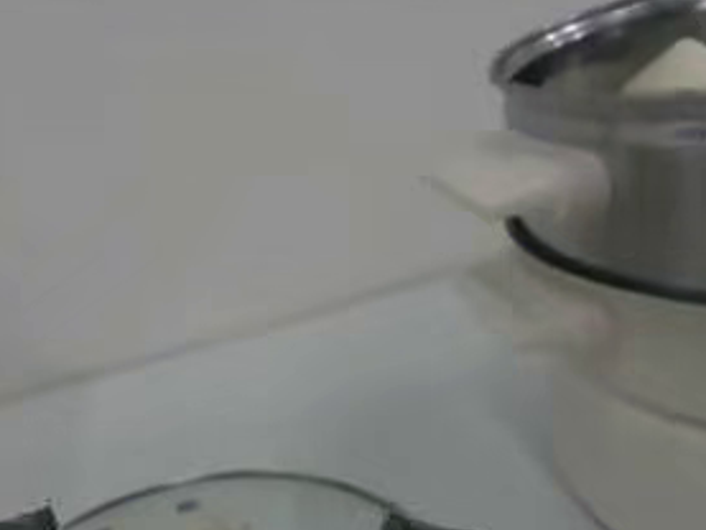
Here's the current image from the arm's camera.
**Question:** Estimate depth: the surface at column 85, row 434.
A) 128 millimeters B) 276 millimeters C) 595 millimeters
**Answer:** C

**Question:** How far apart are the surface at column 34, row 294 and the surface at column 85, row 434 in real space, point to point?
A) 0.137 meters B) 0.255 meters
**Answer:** A

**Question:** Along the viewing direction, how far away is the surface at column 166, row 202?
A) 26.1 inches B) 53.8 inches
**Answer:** A

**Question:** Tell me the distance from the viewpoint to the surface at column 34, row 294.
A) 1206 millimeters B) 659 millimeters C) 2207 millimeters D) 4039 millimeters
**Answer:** B

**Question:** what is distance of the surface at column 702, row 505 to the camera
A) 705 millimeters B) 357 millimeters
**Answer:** B

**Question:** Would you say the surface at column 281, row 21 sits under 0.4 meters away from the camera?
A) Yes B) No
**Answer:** B

